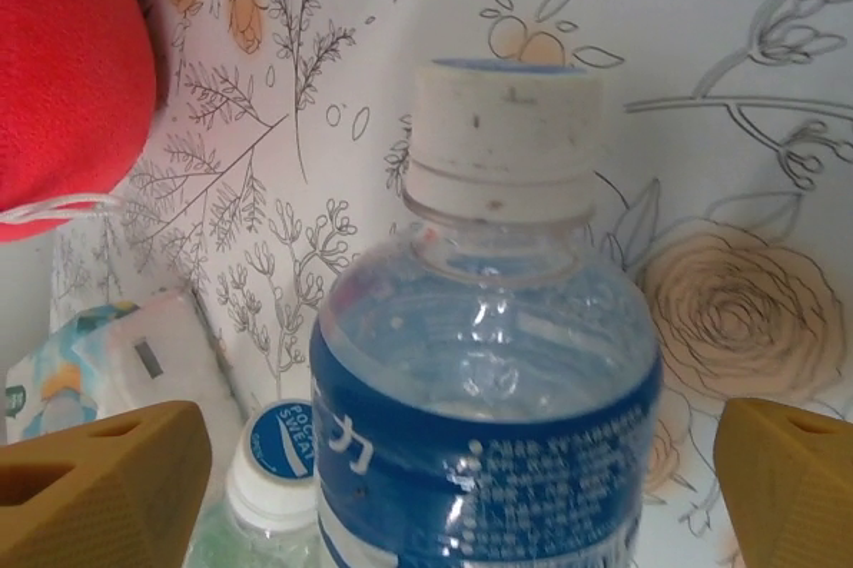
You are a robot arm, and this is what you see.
**Question:** A mislabeled point sits on the blue-capped bottle at 279,454 although it was supposed to mark the blue-labelled bottle at 488,382. Is the mistake an offset to the left or right?
**Answer:** left

**Question:** If the gripper moved sideways into the blue-capped bottle at 279,454, which side of the gripper, right or left, would lead into the contact, as the camera sees it?
**Answer:** left

